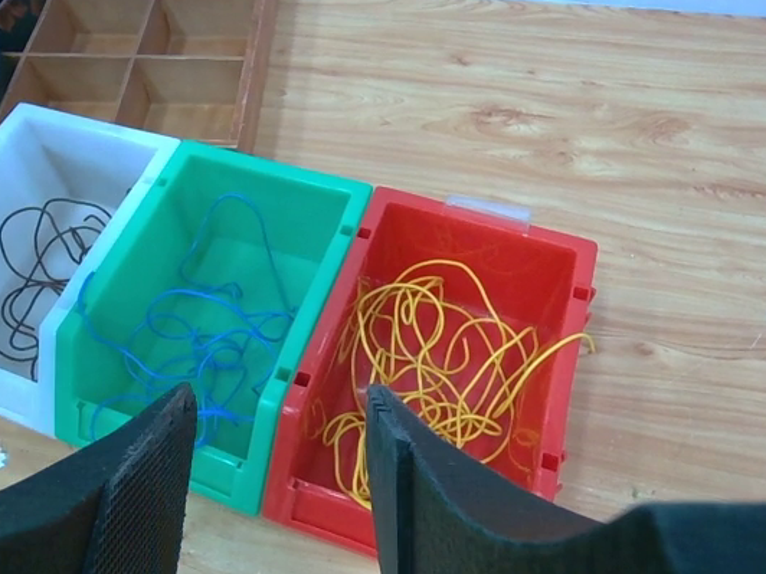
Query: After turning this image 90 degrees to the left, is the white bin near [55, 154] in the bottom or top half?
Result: bottom
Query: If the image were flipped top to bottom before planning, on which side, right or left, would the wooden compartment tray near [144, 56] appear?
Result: left
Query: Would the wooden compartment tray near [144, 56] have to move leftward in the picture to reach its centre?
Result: no
